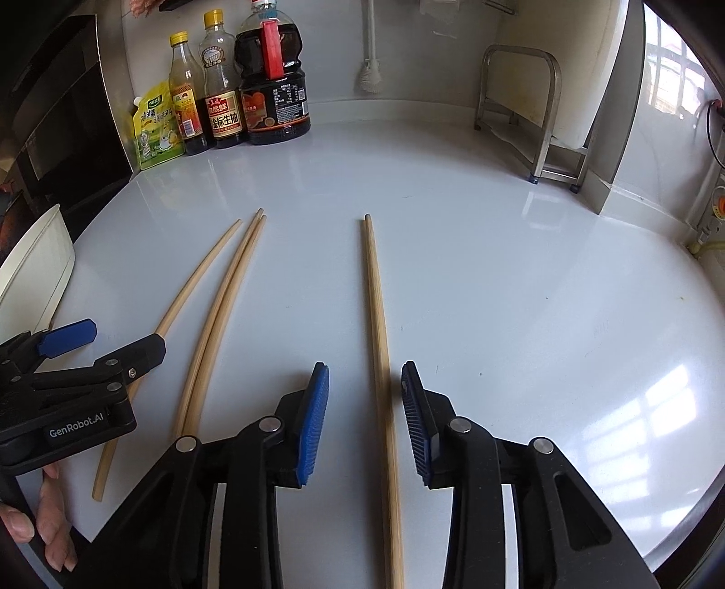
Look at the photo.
closest to lens, the spot at pixel (x=433, y=140) or the counter at (x=521, y=290):
the counter at (x=521, y=290)
depth at the lone chopstick at (x=375, y=313):
15.1 cm
further back: the spot at pixel (x=360, y=393) or the spot at pixel (x=531, y=112):
the spot at pixel (x=531, y=112)
nearest pick (the spot at pixel (x=346, y=412), the spot at pixel (x=375, y=544)):
the spot at pixel (x=375, y=544)
camera proximity the spot at pixel (x=219, y=293) vs the spot at pixel (x=374, y=525):
the spot at pixel (x=374, y=525)
true distance the counter at (x=521, y=290) to the lone chopstick at (x=375, y=313):
9.8 cm
